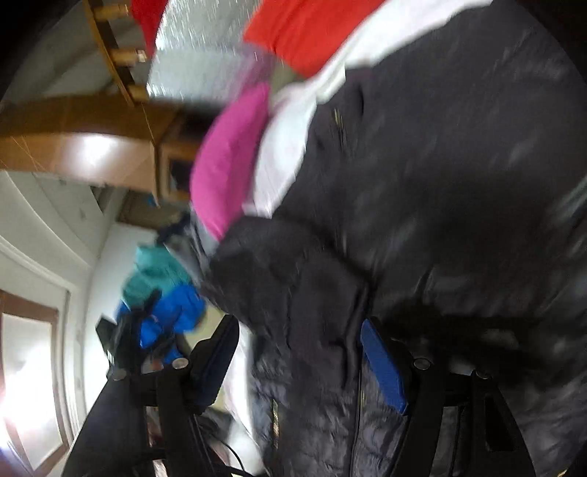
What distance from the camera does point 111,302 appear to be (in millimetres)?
2819

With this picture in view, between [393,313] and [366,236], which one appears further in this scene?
[366,236]

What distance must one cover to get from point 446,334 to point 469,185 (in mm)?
85

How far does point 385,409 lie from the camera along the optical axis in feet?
0.368

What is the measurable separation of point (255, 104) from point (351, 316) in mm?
458

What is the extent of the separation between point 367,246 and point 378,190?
47 mm

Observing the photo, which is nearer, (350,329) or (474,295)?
(474,295)

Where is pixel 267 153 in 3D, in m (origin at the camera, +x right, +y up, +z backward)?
(-0.070, 0.243, -0.484)

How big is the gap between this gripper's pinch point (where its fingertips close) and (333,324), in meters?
0.055

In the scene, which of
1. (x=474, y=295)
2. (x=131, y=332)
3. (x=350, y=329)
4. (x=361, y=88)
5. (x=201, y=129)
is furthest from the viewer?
(x=201, y=129)

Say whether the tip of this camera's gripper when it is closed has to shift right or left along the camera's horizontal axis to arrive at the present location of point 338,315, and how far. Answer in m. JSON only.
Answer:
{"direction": "right", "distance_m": 0.031}

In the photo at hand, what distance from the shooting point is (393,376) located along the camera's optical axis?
71mm

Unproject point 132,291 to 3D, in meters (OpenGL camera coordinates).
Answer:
(-0.720, -0.145, -0.791)

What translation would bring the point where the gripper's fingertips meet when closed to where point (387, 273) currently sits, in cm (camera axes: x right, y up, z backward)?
(6.0, 2.6, -1.7)

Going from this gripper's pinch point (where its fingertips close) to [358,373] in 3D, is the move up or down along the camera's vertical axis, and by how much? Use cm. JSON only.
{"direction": "down", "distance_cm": 4.7}

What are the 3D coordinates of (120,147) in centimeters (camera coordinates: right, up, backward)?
(-79.1, 49.5, -68.6)

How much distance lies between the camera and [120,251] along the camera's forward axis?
3.206 meters

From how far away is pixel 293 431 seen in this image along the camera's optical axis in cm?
19.5

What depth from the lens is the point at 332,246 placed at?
0.701 feet

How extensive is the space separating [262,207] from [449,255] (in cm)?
52.3

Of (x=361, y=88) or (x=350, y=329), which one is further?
(x=361, y=88)

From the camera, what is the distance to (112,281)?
294.8cm

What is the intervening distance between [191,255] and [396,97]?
2.794ft

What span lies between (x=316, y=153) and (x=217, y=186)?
0.287 m

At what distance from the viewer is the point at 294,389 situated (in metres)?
0.221

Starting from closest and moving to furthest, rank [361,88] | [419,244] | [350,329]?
[419,244], [350,329], [361,88]

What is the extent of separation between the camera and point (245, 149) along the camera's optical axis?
1.520 feet
